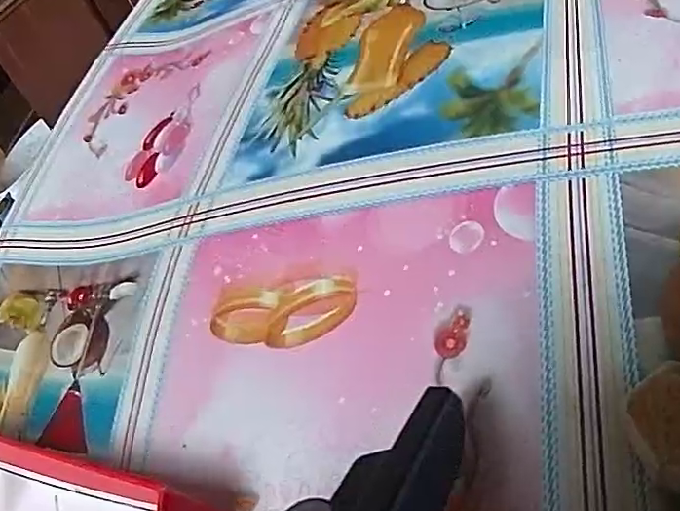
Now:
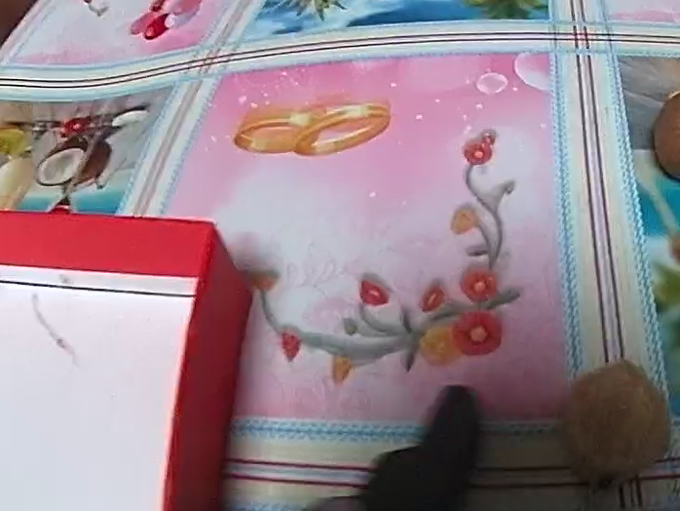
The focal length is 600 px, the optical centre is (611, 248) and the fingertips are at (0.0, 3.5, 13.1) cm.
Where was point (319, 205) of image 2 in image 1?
[291, 411]
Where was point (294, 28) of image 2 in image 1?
[267, 171]
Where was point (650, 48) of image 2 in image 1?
[661, 154]
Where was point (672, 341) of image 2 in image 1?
out of view
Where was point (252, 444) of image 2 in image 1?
out of view
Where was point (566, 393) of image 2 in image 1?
out of view
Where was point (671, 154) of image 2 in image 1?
[675, 338]
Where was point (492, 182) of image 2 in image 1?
[466, 381]
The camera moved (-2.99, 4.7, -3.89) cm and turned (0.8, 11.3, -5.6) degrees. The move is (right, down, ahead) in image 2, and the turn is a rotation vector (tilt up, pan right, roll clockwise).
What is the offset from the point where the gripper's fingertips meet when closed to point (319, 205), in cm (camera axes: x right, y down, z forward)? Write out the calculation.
Match in image 1: (291, 411)
Lens distortion: too large to triangulate
Depth by eye: about 15.4 cm
Right of the camera: about -8.2 cm
Down from the camera: about -1.2 cm
From the fingertips = (right, down, depth) - fingertips = (-8.2, -1.2, 15.4) - (0.0, 3.5, 13.1) = (-8.2, -4.7, 2.3) cm
Between the fingers? no
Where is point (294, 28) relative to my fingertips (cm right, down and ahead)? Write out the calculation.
Match in image 1: (267, 171)
Lens distortion: large, but it mostly cancels out here
With the camera's turn undone = (267, 171) rotated by (-0.8, -11.3, 5.6) degrees = (99, 124)
Parallax in x = 99 - 294 = -195 px
Pixels from centre = 99 - 611 = -512 px
Depth = (focal length * move right - pixels from centre * move ahead) / parallax = (600 * (-2.99) - (-512) * (-3.89)) / (-195) = (-1794 - 1991.68) / (-195) = -3785.68 / (-195) = 19.4 cm
Right of the camera: about -12.0 cm
Down from the camera: about -8.4 cm
From the fingertips = (right, down, depth) - fingertips = (-12.0, -8.4, 19.4) - (0.0, 3.5, 13.1) = (-12.0, -11.9, 6.3) cm
Between the fingers? no
